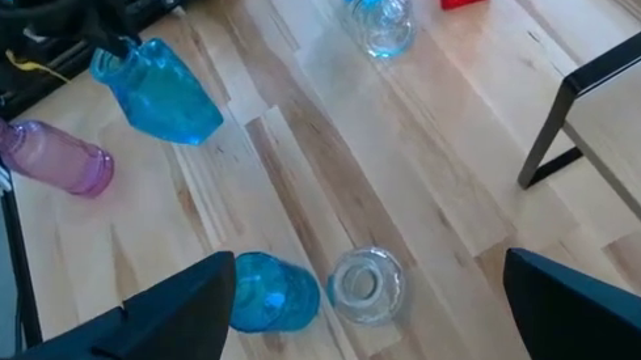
Question: The spot at pixel (x=467, y=325) — depth in millimeters?
Answer: 351mm

Question: Estimate the camera's range to the spot at pixel (x=557, y=237). I need it in millimeters.
Answer: 352mm

Question: Distance from camera: which is greater, the spot at pixel (x=296, y=297) or the spot at pixel (x=534, y=321)?
Answer: The spot at pixel (x=296, y=297)

Question: For this image, determine the depth of the spot at pixel (x=619, y=58). I need it in millimeters.
Answer: 207mm

Question: Find the distance between the spot at pixel (x=434, y=286) and the camera. I need it in millimeters.
Answer: 370mm

Question: Where along the depth axis is the spot at pixel (x=165, y=240), counting from the camera in millimeters?
Answer: 469mm

Question: need distance the spot at pixel (x=296, y=297) to the spot at pixel (x=619, y=58)
I need it in millimeters.
Answer: 269mm

